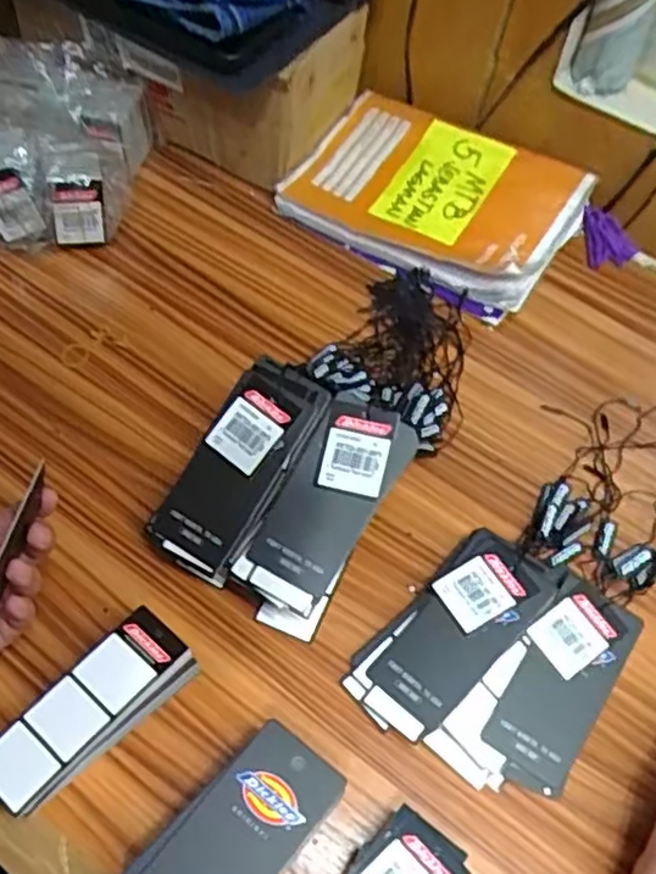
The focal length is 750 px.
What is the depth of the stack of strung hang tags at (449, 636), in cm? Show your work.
Opposite edges: (517, 548), (367, 711)
Physical size ≈ 12.5 cm
Apparent size = sqrt((517 - 367)^2 + (711 - 548)^2) = 222 px
Depth = focal length * physical size / apparent size = 750 * 12.5 / 222 = 42.2 cm
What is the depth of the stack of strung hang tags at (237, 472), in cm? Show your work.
Opposite edges: (295, 368), (179, 566)
Physical size ≈ 13.4 cm
Apparent size = sqrt((295 - 179)^2 + (566 - 368)^2) = 229 px
Depth = focal length * physical size / apparent size = 750 * 13.4 / 229 = 43.9 cm
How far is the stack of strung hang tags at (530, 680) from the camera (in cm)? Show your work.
Opposite edges: (627, 609), (475, 786)
Physical size ≈ 12.7 cm
Apparent size = sqrt((627 - 475)^2 + (786 - 609)^2) = 233 px
Depth = focal length * physical size / apparent size = 750 * 12.7 / 233 = 40.9 cm
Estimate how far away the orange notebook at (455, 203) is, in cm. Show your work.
Opposite edges: (317, 145), (560, 250)
Physical size ≈ 20.2 cm
Apparent size = sqrt((560 - 317)^2 + (250 - 145)^2) = 265 px
Depth = focal length * physical size / apparent size = 750 * 20.2 / 265 = 57.2 cm
